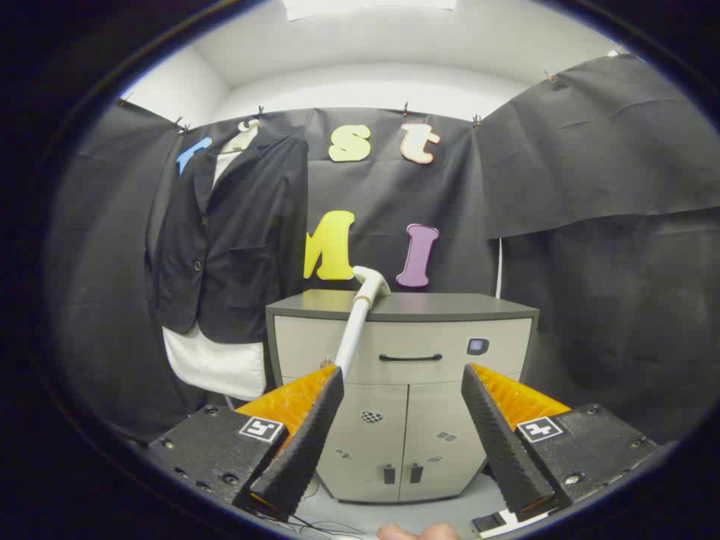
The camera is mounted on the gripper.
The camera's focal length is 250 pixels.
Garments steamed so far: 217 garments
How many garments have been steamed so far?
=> 217 garments
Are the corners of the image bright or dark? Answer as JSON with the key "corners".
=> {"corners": "dark"}
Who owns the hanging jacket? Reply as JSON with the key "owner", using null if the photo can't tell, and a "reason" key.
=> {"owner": null, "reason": "The photo doesn't show who owns the jacket."}
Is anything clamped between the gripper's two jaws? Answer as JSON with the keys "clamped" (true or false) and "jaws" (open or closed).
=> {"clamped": false, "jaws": "open"}
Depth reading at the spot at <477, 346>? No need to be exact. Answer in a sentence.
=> I'd estimate 40 cm.
